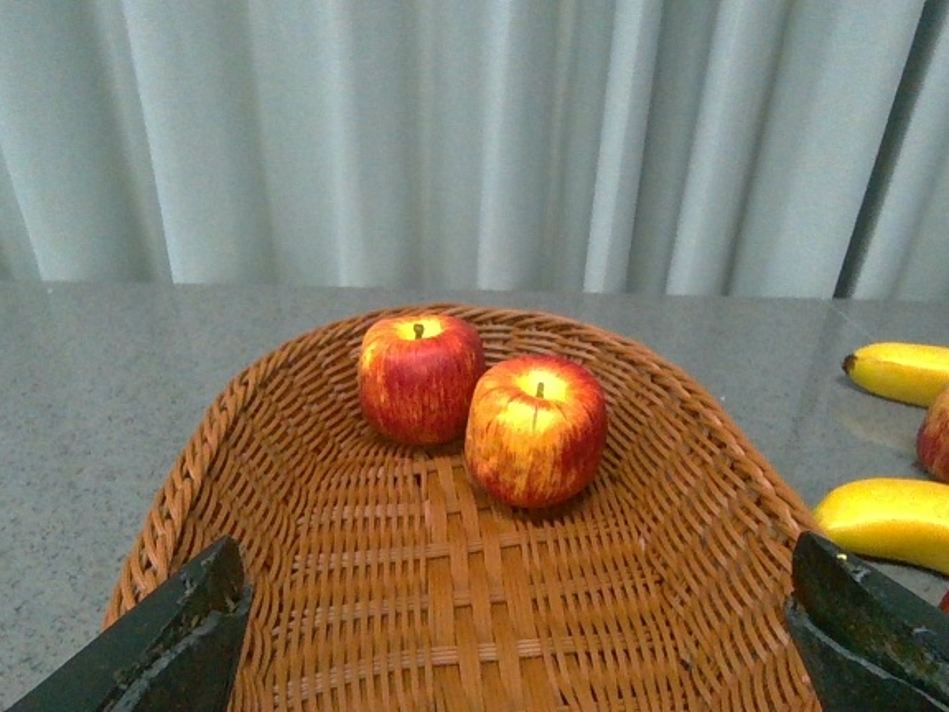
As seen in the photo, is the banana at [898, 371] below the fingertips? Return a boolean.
False
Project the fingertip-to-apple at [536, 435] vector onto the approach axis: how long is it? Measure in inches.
6.4
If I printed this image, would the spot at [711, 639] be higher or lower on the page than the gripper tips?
Lower
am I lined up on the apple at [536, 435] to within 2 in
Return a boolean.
False
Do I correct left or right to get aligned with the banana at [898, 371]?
right
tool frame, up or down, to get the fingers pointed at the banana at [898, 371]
down
